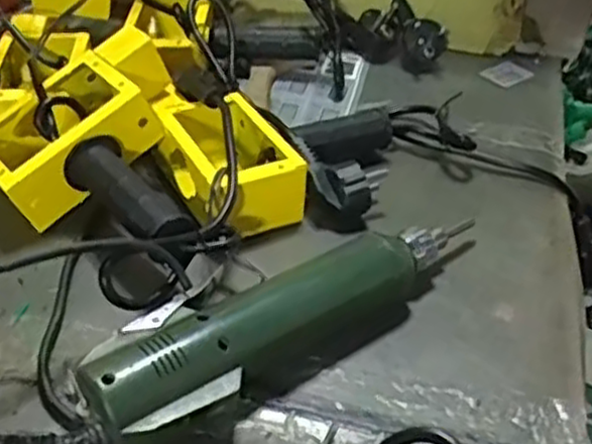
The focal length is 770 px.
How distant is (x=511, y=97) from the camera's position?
0.619m

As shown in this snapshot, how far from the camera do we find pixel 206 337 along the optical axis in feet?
1.140

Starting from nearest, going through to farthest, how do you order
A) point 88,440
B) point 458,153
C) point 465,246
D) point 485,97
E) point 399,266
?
1. point 88,440
2. point 399,266
3. point 465,246
4. point 458,153
5. point 485,97

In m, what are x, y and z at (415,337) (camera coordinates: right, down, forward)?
(0.064, 0.062, 0.412)

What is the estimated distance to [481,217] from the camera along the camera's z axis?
1.643ft

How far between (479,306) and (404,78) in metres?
0.259

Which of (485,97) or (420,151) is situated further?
(485,97)

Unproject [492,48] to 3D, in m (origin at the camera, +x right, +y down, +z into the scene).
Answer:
(0.172, -0.151, 0.673)

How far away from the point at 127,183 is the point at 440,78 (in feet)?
1.024

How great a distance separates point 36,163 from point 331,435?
0.226 m

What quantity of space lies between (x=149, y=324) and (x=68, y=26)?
407 millimetres

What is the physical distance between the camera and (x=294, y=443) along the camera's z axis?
14.00 inches

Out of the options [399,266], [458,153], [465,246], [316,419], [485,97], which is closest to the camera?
[316,419]

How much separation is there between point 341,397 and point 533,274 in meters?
0.158

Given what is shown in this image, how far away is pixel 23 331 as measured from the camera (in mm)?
404

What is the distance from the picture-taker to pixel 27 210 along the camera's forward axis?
0.451 metres

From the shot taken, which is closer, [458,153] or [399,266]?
[399,266]

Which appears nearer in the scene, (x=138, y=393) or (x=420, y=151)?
(x=138, y=393)

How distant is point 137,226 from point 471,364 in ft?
0.618

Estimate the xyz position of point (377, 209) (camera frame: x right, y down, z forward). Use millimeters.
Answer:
(53, -8, 500)

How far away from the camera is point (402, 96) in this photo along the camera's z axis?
0.605m

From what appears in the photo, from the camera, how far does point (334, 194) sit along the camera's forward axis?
18.66 inches

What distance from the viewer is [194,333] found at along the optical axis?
346mm
